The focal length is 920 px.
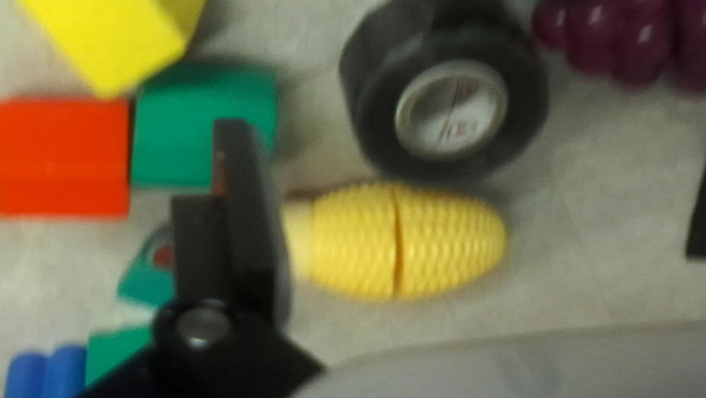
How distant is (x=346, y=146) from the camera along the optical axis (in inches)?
12.32

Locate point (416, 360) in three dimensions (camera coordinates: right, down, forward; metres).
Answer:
(0.005, 0.014, 0.085)

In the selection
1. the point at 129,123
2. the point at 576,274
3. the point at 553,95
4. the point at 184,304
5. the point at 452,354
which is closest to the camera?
the point at 452,354

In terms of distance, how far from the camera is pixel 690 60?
26.1 centimetres

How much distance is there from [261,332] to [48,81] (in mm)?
199

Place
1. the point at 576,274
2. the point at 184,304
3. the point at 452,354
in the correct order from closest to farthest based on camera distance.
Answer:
the point at 452,354 → the point at 184,304 → the point at 576,274

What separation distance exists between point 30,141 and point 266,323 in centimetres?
17.2

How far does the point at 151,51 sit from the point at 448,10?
84mm

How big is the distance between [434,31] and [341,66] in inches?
1.44

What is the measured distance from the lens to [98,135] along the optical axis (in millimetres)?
259

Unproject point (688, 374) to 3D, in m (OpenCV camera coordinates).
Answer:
(0.028, 0.015, 0.086)

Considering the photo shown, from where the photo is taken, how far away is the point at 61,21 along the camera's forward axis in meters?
0.22

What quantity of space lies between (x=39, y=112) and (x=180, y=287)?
0.524ft

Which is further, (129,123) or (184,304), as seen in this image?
(129,123)

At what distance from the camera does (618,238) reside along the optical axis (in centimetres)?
36.6

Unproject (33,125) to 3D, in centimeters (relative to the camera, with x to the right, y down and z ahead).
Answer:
(-9.3, -2.1, 25.7)

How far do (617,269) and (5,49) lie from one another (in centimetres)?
24.4

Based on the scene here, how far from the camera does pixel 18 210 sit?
0.27 metres

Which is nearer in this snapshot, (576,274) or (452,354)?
(452,354)

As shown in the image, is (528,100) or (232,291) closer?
(232,291)

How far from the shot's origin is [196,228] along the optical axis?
5.07 inches

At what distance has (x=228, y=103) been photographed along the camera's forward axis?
0.847 feet

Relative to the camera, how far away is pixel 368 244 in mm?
298
